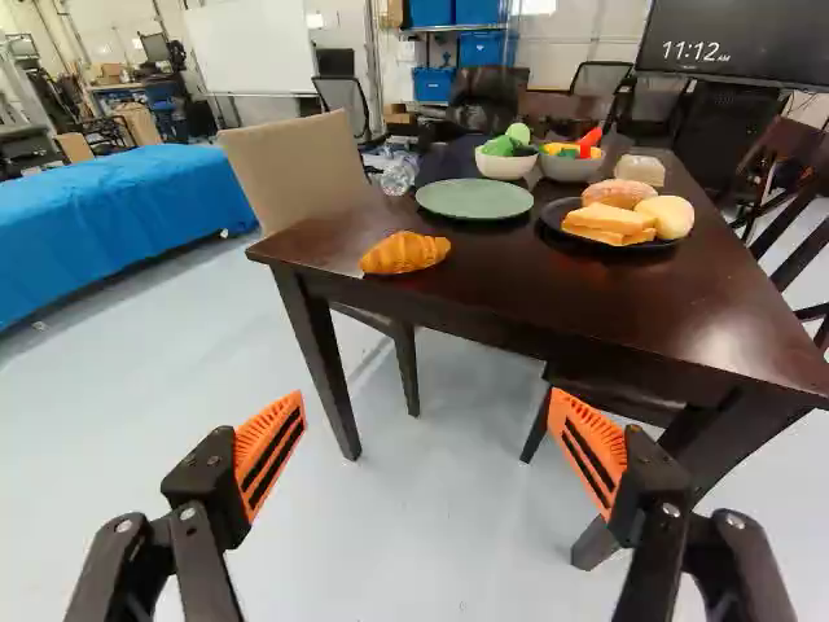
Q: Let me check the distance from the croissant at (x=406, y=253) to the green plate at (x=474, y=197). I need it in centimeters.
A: 35.4 cm.
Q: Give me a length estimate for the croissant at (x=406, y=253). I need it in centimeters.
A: 12.6 cm.
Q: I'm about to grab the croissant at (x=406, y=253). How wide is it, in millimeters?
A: 62 mm.
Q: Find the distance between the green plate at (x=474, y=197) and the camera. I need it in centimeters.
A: 70.6 cm.
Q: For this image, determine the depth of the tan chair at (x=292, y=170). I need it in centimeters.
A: 94.0 cm.
